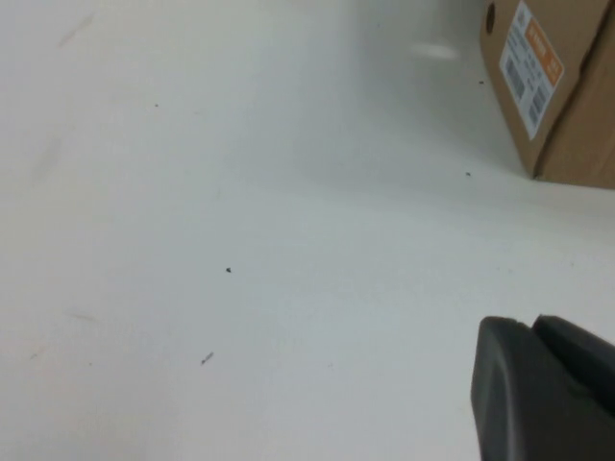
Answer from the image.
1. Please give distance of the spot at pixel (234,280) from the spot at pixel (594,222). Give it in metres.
Around 0.215 meters
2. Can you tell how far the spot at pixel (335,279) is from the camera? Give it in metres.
Around 0.293 meters
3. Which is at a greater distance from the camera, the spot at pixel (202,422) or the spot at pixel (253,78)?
The spot at pixel (253,78)
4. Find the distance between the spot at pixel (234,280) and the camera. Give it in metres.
Around 0.286 meters
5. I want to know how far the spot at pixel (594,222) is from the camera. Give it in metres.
Around 0.346 meters
